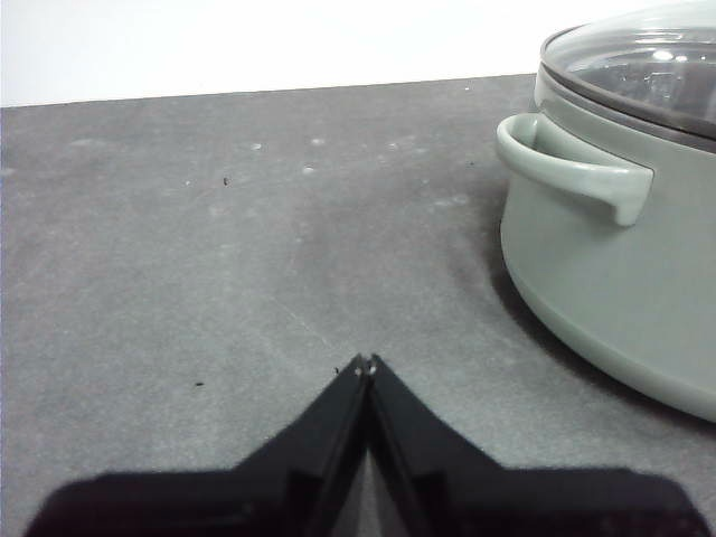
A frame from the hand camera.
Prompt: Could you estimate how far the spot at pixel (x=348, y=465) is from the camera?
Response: 9.9 cm.

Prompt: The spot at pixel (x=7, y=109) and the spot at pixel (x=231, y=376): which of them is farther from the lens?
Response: The spot at pixel (x=7, y=109).

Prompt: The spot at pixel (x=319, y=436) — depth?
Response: 8.8 cm.

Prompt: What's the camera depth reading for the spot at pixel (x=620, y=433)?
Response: 24.0 cm.

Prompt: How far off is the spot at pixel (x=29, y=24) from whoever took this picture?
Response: 60.3 cm.

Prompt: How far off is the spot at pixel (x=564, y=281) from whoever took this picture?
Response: 24.6 cm.

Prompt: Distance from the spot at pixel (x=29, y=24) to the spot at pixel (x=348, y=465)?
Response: 72.2 cm.

